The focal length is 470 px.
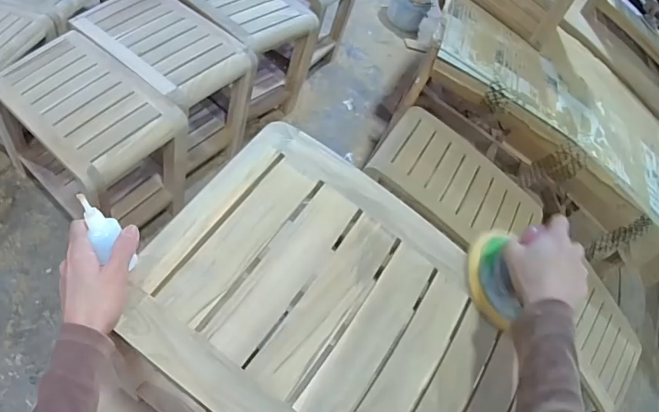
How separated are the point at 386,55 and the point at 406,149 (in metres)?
1.035

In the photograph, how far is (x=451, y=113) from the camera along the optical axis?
1963 mm

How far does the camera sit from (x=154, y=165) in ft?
4.377

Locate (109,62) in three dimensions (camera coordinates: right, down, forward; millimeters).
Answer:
(-542, -391, 1101)

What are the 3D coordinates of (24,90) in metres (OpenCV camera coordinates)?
(-0.731, -0.322, 0.985)

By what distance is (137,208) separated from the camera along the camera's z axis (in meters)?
1.293

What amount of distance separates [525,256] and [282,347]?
0.254 m

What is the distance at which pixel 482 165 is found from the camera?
130.4 cm

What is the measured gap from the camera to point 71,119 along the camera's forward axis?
98.1 centimetres

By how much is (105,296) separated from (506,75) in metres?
1.160

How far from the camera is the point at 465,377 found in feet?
1.481

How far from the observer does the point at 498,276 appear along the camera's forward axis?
1.659ft

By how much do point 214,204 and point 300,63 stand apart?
1.247 m

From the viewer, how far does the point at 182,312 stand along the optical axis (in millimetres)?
392

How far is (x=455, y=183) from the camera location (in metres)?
1.232

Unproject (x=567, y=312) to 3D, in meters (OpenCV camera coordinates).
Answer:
(0.222, 0.082, 0.384)
